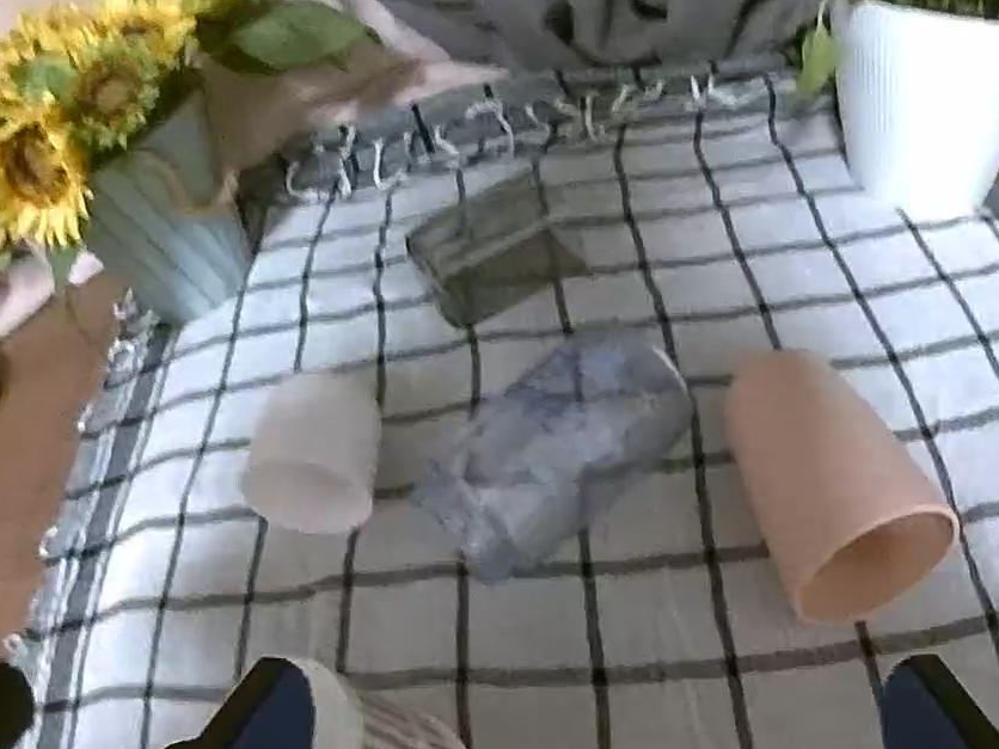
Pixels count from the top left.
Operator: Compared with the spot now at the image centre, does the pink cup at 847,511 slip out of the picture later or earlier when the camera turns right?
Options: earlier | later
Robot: later
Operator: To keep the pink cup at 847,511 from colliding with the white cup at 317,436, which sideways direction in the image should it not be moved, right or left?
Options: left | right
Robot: left
